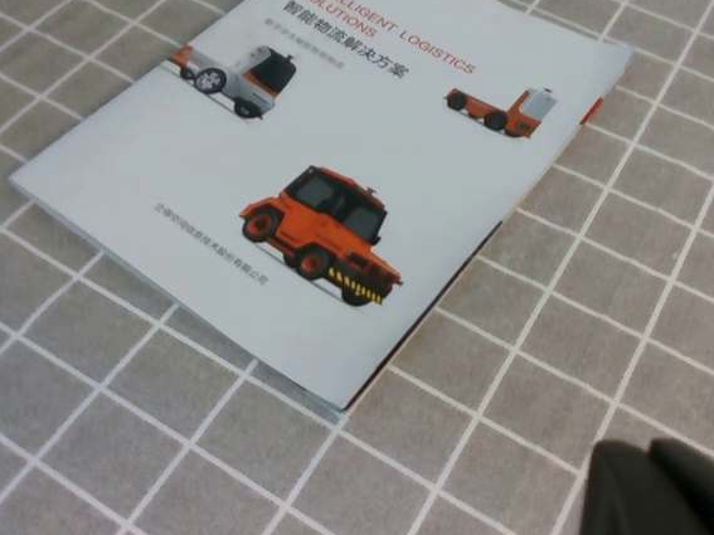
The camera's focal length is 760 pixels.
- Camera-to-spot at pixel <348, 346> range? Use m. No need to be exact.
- approximately 0.34m
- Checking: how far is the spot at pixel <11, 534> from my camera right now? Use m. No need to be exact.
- approximately 0.29m
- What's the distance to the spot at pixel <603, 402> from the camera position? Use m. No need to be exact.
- approximately 0.34m
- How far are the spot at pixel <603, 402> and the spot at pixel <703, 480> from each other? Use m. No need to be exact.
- approximately 0.25m
